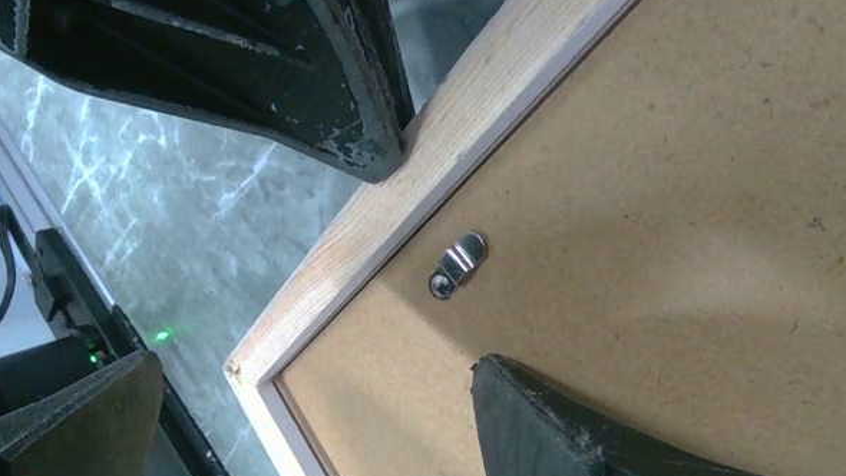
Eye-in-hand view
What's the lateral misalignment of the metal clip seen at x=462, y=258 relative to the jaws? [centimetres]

3.5 centimetres right

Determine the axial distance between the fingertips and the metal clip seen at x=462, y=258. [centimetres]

~1.9 centimetres

